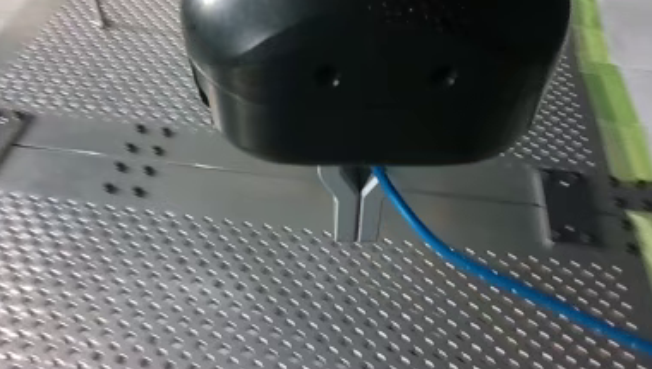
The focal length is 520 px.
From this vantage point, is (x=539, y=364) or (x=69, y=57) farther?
(x=69, y=57)

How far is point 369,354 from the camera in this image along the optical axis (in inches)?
17.05

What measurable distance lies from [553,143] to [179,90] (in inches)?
17.70

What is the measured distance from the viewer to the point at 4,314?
0.440 meters

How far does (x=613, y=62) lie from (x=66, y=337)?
28.80 inches

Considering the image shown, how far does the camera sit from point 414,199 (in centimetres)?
54.6

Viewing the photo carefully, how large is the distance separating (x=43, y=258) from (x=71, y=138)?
0.160m

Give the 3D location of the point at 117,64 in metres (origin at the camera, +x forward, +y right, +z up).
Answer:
(0.673, -0.267, 0.154)

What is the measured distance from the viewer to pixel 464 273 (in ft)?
1.608

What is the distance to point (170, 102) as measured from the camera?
2.066 ft

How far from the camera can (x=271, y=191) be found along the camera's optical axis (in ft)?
1.789

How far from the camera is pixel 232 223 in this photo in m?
0.515

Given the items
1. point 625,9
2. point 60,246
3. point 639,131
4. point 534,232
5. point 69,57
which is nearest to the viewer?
point 60,246

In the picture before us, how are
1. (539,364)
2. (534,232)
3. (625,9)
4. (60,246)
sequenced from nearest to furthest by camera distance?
(539,364)
(60,246)
(534,232)
(625,9)

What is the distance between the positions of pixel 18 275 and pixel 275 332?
0.240 meters

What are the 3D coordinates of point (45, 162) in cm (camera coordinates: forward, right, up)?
(55.8, -30.1, 2.4)

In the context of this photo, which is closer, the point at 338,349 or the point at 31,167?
the point at 338,349

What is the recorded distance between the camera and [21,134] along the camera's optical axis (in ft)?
1.907

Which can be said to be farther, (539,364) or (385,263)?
(385,263)

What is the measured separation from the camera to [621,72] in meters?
0.704

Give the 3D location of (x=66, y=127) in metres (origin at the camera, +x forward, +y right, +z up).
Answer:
(0.593, -0.295, 0.064)

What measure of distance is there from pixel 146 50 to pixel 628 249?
0.612 m

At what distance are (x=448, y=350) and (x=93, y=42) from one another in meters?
0.592
